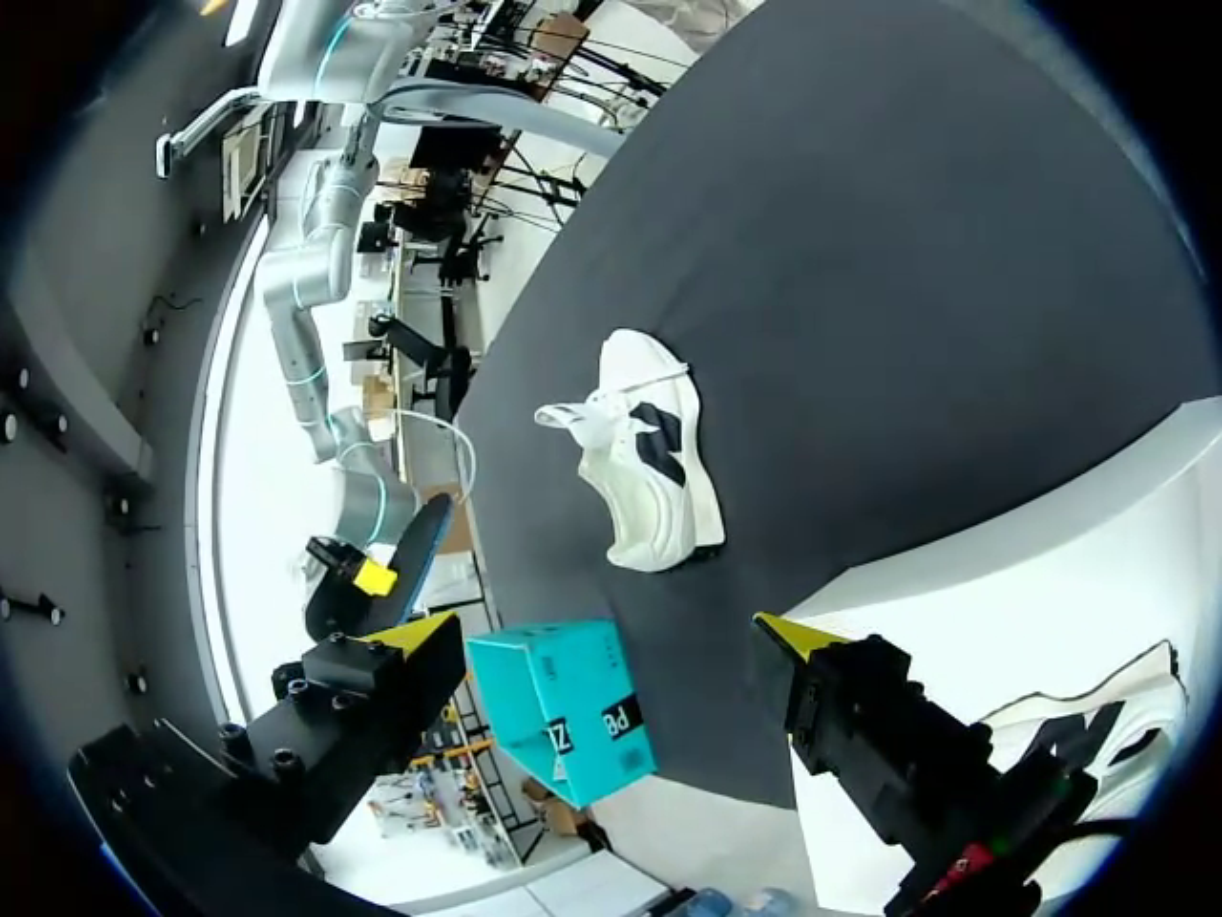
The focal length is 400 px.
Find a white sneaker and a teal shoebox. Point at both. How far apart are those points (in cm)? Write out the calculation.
White sneaker: at (634, 428), depth ≈ 42.0 cm
Teal shoebox: at (554, 682), depth ≈ 51.7 cm
Offset across the image ≈ 36.3 cm
Depth offset = 51.7 - 42.0 = 9.7 cm
Straight-line distance = √(offset across the image² + depth offset²) = √(36.3² + 9.7²) = 37.6 cm
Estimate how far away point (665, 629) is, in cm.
51.0
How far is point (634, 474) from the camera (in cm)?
39.9
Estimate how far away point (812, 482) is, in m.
0.338
